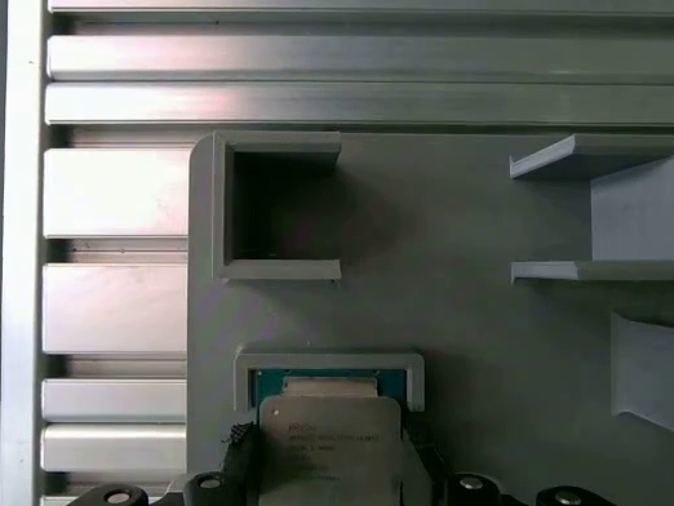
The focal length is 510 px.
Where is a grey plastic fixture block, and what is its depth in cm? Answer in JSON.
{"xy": [641, 178], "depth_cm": 14.7}
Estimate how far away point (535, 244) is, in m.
0.17
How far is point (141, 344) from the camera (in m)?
0.17
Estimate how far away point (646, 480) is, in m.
0.17
